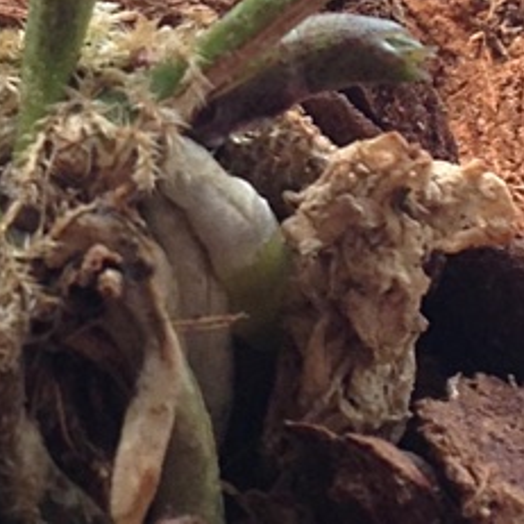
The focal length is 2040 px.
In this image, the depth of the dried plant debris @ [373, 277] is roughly 0.20 m.
